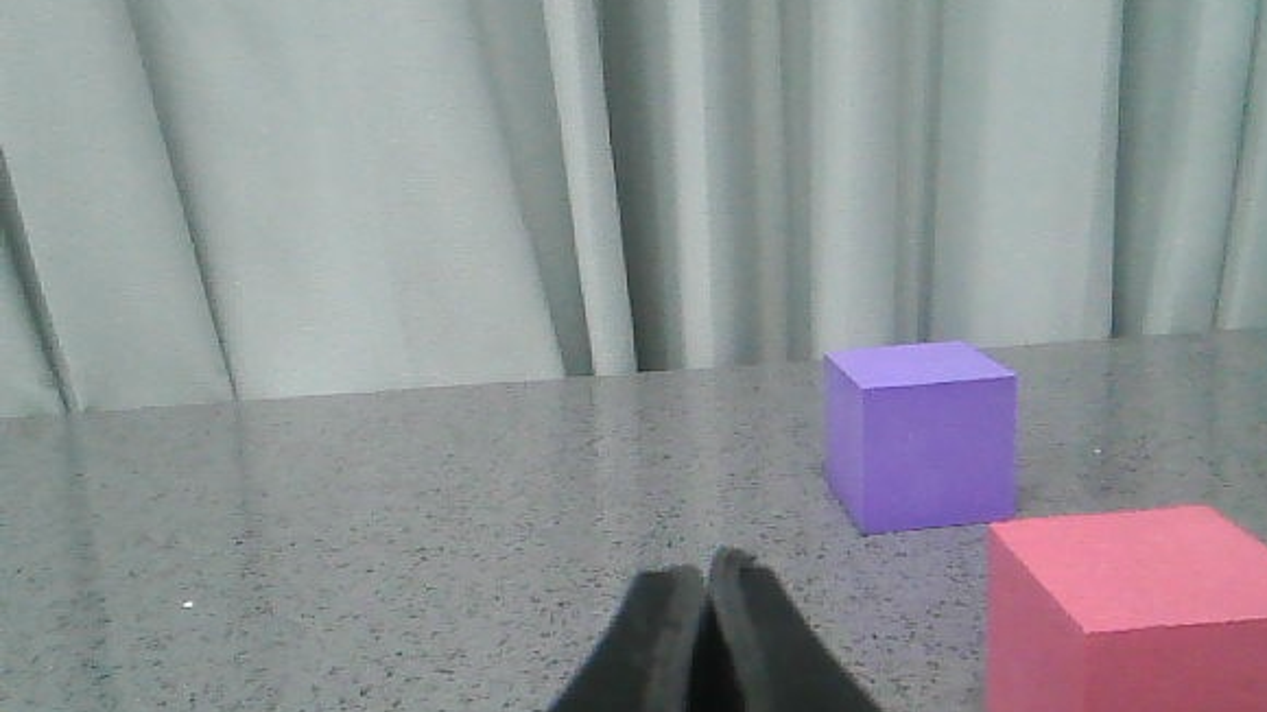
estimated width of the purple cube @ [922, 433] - 7.9 cm.
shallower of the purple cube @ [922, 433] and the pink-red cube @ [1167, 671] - The pink-red cube.
